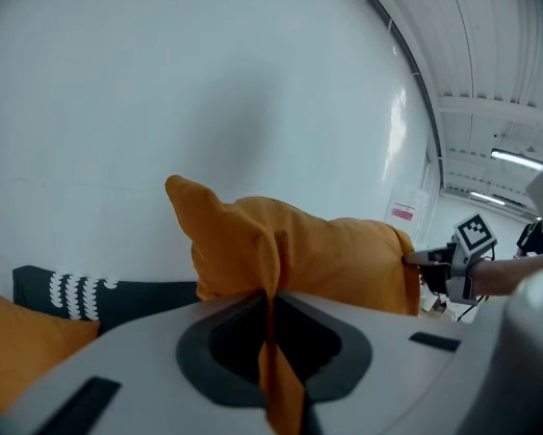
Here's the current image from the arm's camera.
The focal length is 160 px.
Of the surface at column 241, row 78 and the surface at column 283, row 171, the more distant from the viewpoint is the surface at column 283, row 171.
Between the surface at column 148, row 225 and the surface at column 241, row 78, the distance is 0.480 metres.
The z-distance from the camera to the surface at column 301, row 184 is 0.570 metres.
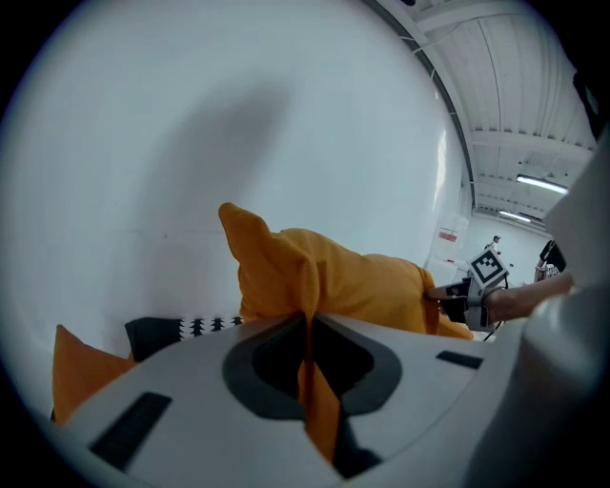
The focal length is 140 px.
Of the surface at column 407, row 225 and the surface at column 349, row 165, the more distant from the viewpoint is the surface at column 407, row 225.
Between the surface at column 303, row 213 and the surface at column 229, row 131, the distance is 0.304 metres.
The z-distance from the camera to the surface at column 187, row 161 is 0.253 metres.
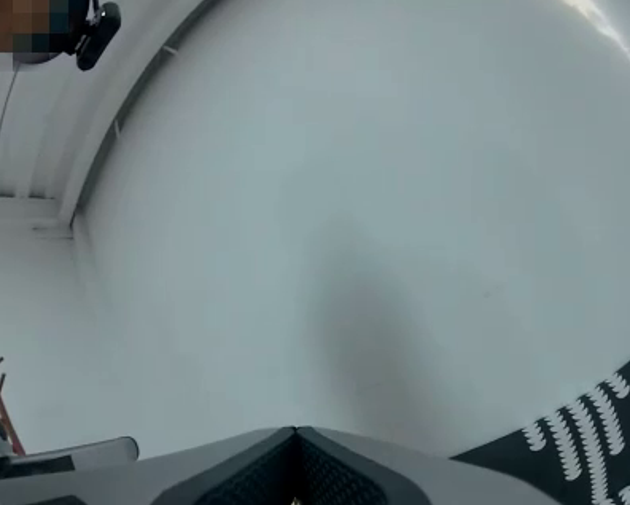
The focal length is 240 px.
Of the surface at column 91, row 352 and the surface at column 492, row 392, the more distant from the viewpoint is the surface at column 91, row 352.
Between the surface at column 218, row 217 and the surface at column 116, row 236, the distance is 0.735 metres.
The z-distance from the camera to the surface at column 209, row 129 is 0.820 metres.
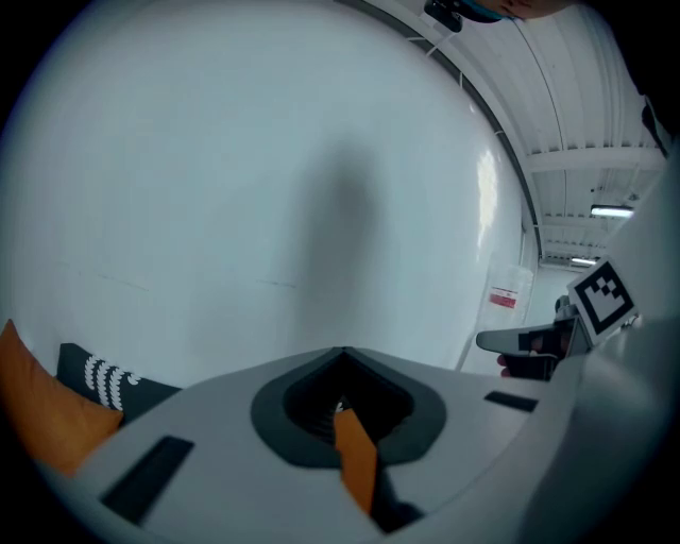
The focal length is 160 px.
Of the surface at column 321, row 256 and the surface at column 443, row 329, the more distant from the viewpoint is the surface at column 443, row 329.
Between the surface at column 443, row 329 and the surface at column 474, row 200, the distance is 0.660 metres.
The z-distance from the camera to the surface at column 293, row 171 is 0.321 metres.
